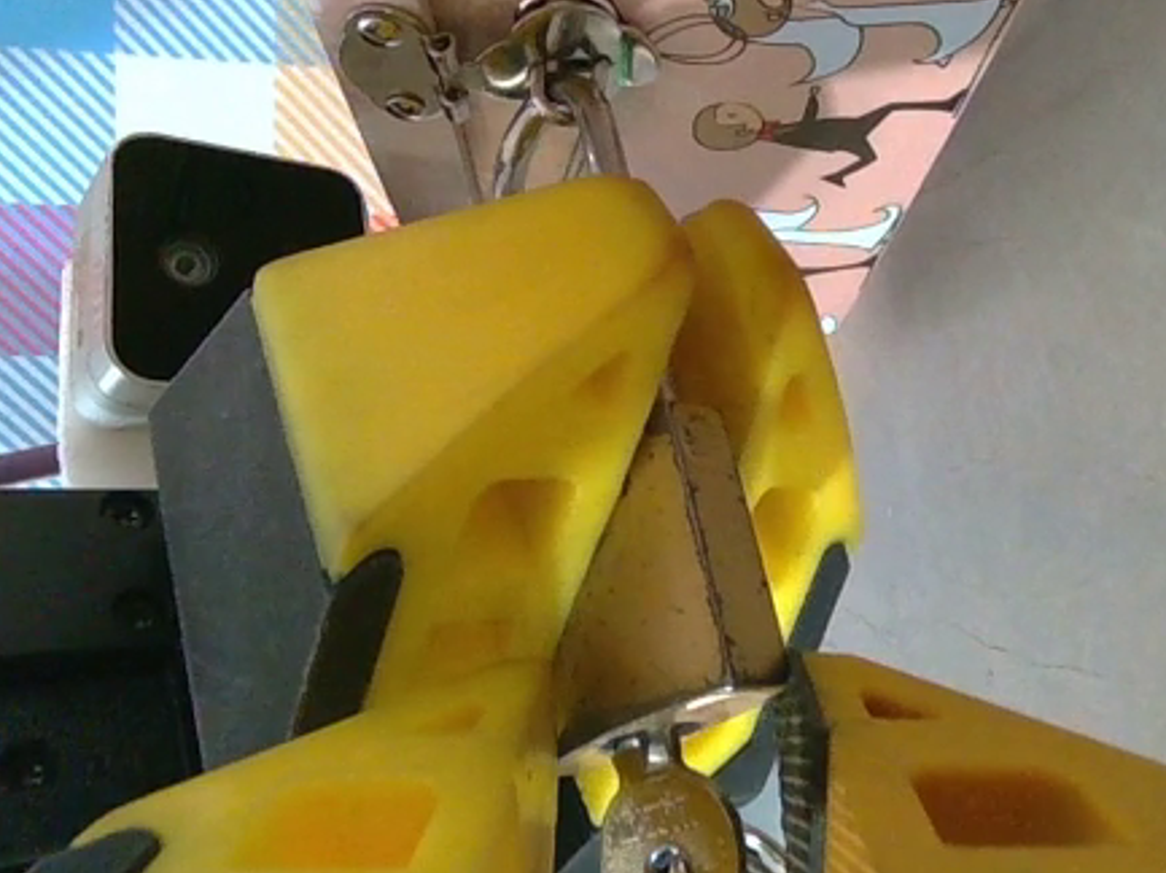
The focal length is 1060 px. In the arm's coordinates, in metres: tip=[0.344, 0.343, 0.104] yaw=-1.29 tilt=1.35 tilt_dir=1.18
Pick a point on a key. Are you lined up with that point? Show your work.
Key: pixel (671, 852)
Where the gripper would land if it went straight down: (669, 715)
Gap right in the image ≈ 0.006 m
Gap up in the image ≈ -0.010 m
Image right, in the arm's axes = (cos(yaw), sin(yaw)) = (cos(-1.29), sin(-1.29)) = (0.277, -0.961)
Image up, in the arm's axes = (-sin(yaw), cos(yaw)) = (0.961, 0.277)
Move = gap right · image right + gap up · image up = 0.006 · (0.277, -0.961) + (-0.010) · (0.961, 0.277) = (-0.008, -0.009) m
Target = tip + move = (0.344, 0.343) + (-0.008, -0.009) = (0.336, 0.334) m
Length of the move = √((-0.008)² + (-0.009)²) = 0.012 m
Lined up (within 0.02 m)? 0.012 < 0.02, so yes
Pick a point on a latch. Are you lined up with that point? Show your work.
Latch: pixel (491, 57)
Where the gripper would land if it went straight down: (669, 715)
Gap right in the image ≈ -0.025 m
Gap up in the image ≈ 0.071 m
Image right, in the arm's axes = (cos(yaw), sin(yaw)) = (cos(-1.29), sin(-1.29)) = (0.277, -0.961)
Image up, in the arm's axes = (-sin(yaw), cos(yaw)) = (0.961, 0.277)
Move = gap right · image right + gap up · image up = -0.025 · (0.277, -0.961) + 0.071 · (0.961, 0.277) = (0.061, 0.044) m
Target = tip + move = (0.344, 0.343) + (0.061, 0.044) = (0.405, 0.387) m
Length of the move = √(0.061² + 0.044²) = 0.075 m
Lined up (within 0.02 m)? 0.075 ≥ 0.02, so no
